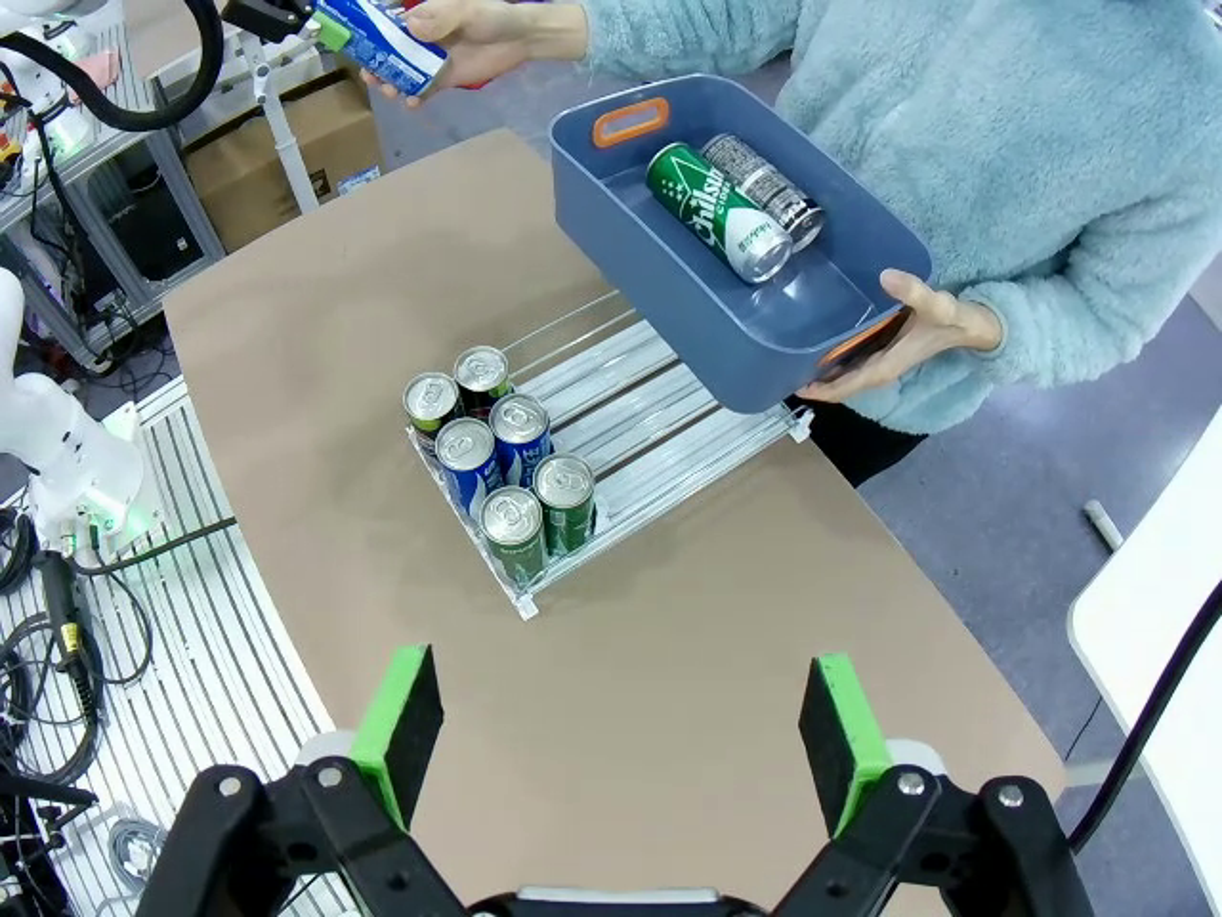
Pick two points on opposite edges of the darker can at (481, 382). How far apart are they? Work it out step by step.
Real span ≈ 4.9 cm
Opposite edges: (458, 386), (509, 379)
Span in the image = √((509 - 458)² + (386 - 379)²) = 51 px
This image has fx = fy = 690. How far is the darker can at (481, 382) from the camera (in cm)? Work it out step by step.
Distance from the camera = focal length × real span / span in the image = 690 × 4.9 / 51 = 66.3 cm
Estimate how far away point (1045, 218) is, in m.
0.478
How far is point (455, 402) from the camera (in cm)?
62.1
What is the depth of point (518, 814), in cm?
58.1
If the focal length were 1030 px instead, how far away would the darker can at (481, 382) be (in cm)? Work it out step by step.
Distance from the camera = focal length × real span / span in the image = 1030 × 4.9 / 51 = 99.0 cm
